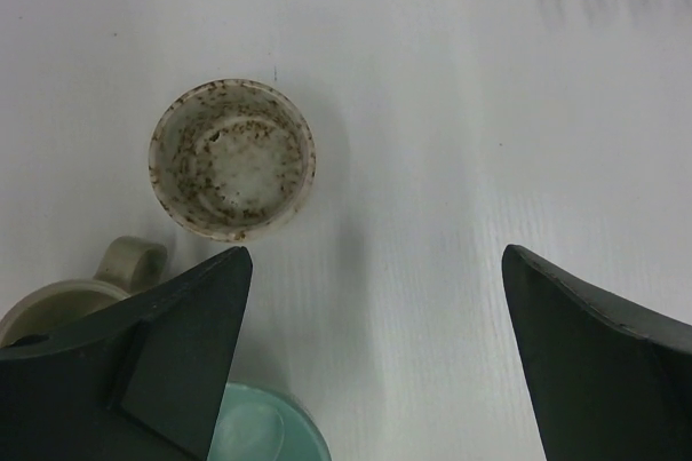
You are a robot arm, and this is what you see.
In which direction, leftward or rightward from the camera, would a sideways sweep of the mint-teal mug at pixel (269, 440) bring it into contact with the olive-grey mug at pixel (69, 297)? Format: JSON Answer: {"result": "leftward"}
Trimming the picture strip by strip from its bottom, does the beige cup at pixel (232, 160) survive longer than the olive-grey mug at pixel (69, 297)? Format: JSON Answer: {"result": "yes"}
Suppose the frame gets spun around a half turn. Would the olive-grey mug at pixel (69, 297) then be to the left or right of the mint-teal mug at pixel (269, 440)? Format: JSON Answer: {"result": "right"}
